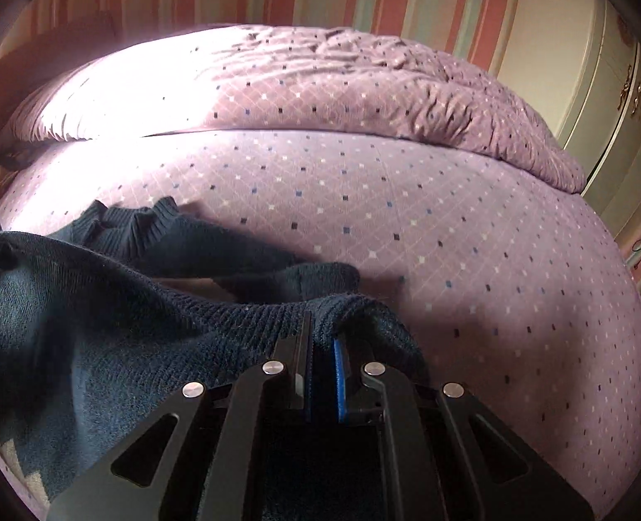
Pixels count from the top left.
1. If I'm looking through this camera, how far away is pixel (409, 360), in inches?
About 4.8 in from the camera.
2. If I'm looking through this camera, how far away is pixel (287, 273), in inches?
About 7.4 in from the camera.
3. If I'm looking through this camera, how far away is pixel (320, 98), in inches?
About 13.5 in from the camera.
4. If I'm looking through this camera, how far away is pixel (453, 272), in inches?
About 9.4 in from the camera.
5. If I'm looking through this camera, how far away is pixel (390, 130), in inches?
About 15.6 in from the camera.
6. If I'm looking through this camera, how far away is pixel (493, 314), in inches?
About 8.4 in from the camera.
